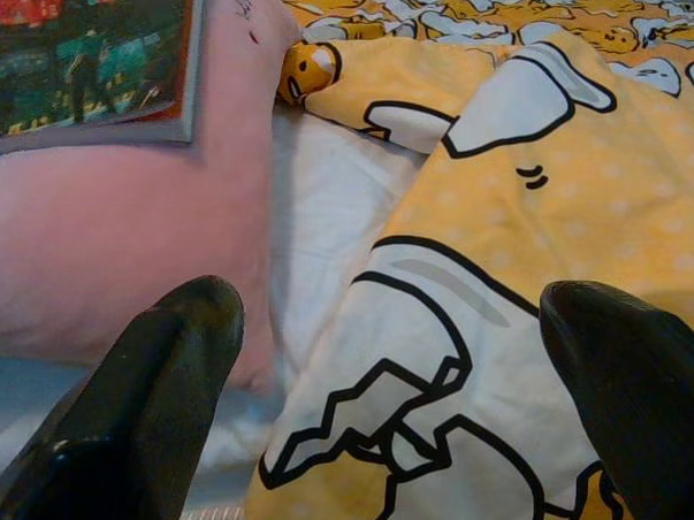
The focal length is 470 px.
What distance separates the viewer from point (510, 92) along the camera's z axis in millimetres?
331

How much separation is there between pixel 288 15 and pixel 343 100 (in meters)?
0.114

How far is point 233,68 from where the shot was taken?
289 mm

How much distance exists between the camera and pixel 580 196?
28.3 centimetres

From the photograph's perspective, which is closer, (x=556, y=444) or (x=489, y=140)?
(x=556, y=444)

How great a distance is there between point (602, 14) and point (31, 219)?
2.966ft

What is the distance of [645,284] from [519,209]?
0.078m

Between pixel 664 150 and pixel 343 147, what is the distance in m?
0.236

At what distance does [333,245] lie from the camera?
0.306 meters

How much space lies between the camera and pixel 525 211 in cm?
27.8

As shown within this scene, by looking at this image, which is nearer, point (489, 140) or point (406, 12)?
point (489, 140)

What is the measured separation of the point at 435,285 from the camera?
0.260 meters

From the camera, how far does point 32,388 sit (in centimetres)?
25.3

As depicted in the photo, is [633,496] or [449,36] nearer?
[633,496]

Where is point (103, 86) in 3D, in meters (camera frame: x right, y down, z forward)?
(-0.121, -0.086, 0.230)

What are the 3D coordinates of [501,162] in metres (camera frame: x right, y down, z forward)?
(0.098, -0.062, 0.294)

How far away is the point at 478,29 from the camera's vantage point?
66.6 centimetres

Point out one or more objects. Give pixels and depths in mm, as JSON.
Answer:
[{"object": "yellow blanket", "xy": [540, 212], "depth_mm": 278}]
